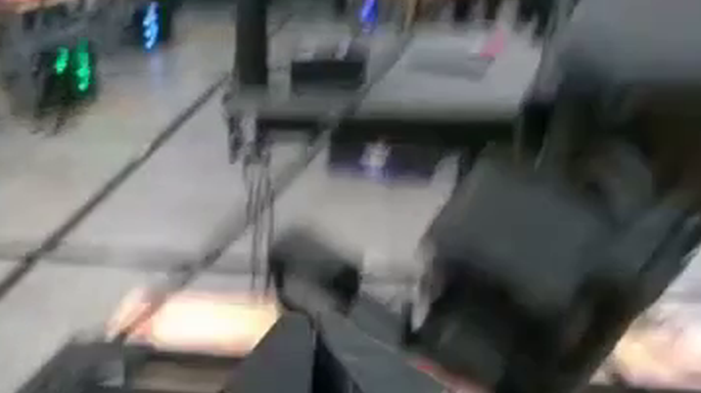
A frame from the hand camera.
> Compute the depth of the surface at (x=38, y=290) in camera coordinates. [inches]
It's roughly 77.3 inches from the lens.
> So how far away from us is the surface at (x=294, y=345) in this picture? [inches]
It's roughly 3.6 inches from the lens.
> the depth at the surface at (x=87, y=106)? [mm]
3660 millimetres, roughly.
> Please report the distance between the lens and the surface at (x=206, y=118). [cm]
351.5 centimetres.
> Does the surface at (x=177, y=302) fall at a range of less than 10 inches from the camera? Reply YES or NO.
NO
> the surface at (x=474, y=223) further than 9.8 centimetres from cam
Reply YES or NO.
YES
